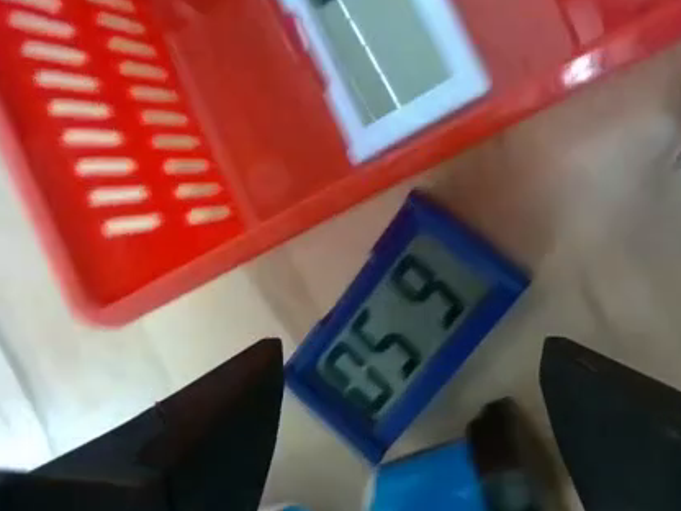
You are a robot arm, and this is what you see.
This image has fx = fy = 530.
A string stretched from the small blue digital clock at <436, 287> to the red tray at <144, 81> would measure 91mm.
Based on the photo, the length of the small blue digital clock at <436, 287> is estimated at 60mm.
The estimated width of the small blue digital clock at <436, 287> is 33mm.
